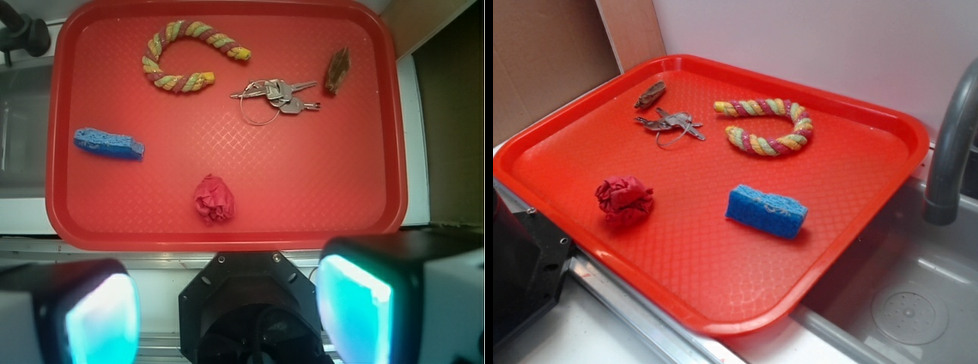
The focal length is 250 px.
the metal keys near <276, 94> camera range: 0.28 m
the crumpled red cloth ball near <214, 198> distance from viewpoint: 0.24 m
lens-to-spot at pixel <379, 29> distance: 0.29 m
the spot at pixel <393, 225>-the spot at pixel <250, 292> closer to camera: the spot at pixel <250, 292>
the red plastic tray near <228, 241> z distance from camera: 0.27 m
depth to the small blue rectangular sponge near <108, 143>: 0.25 m
the spot at pixel <86, 120> depth value: 0.28 m
